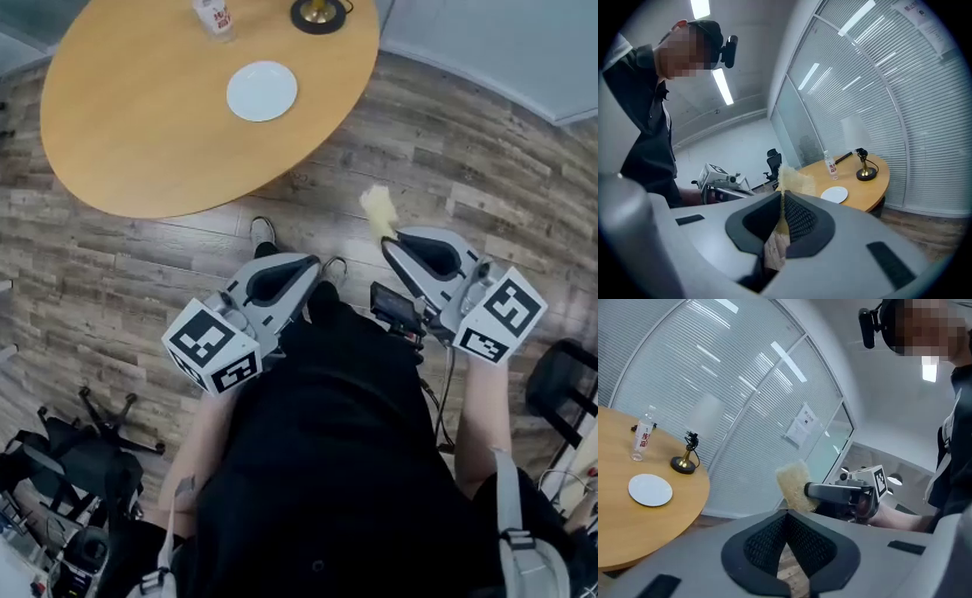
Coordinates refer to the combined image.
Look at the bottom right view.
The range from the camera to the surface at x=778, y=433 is 123.6 cm.
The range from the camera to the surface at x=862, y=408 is 203.6 cm.
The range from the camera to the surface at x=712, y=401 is 42.0 cm.
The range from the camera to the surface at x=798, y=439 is 141.8 cm.
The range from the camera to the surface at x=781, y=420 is 120.5 cm.
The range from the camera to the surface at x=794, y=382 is 114.0 cm.
